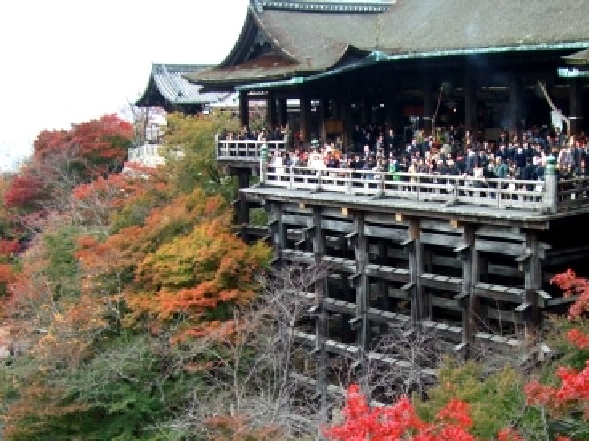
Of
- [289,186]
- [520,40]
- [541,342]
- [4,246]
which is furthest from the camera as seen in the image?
[4,246]

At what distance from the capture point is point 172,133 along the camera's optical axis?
115ft

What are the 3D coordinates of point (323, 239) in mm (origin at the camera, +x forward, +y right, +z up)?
(28365, 797, -532)

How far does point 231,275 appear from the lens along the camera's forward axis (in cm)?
2806

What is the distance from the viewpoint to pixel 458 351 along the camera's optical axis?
74.9ft

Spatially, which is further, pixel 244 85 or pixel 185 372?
pixel 244 85

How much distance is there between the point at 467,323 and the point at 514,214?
3.17 metres

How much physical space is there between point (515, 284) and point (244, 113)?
14.1 metres

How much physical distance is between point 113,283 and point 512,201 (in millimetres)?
12490

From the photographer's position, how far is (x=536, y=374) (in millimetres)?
18921

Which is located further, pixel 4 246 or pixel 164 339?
pixel 4 246

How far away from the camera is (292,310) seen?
89.4 ft

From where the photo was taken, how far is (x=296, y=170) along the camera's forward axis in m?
29.1

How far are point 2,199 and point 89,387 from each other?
2980cm

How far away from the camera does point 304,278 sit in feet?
91.6

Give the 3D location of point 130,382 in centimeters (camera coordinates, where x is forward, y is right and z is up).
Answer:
(2676, -422, -419)

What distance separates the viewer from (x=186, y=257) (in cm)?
2801

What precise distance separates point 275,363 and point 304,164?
6.46 metres

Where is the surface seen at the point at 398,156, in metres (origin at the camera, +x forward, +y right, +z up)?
(28.40, 2.88, 1.77)

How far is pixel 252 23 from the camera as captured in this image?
31890mm

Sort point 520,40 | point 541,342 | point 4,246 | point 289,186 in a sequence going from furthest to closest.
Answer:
point 4,246, point 289,186, point 520,40, point 541,342

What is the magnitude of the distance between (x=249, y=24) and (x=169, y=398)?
1206 centimetres

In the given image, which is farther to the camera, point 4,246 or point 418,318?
point 4,246
